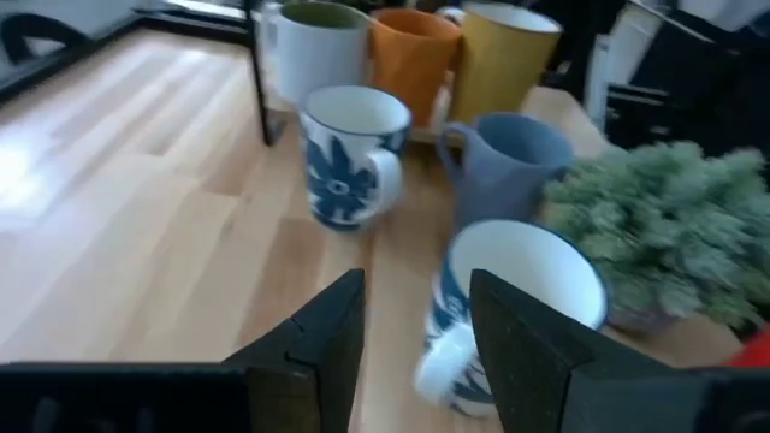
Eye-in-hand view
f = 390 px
(1) If a cloth is pulled across the picture starting from the left edge, which gets covered first: the blue-grey mug near column 487, row 175 or the blue flower near column 341, row 185?
Solution: the blue flower
(2) Would moving the white mug near column 511, row 248 leftward in the camera view bring it horizontally closer to the blue flower near column 341, row 185?
Solution: yes
(3) If y coordinates were measured upward from the bottom edge of the photo, which of the blue-grey mug near column 487, row 175 or the white mug near column 511, row 248 would have the smaller y?
Solution: the white mug
(4) If the rule is 'grab the white mug near column 511, row 248 unless it is farther from the camera than the blue-grey mug near column 487, row 175', should the white mug near column 511, row 248 be grabbed?
Solution: yes
(5) Is it false that the white mug near column 511, row 248 sits left of the photo's centre?
Solution: yes
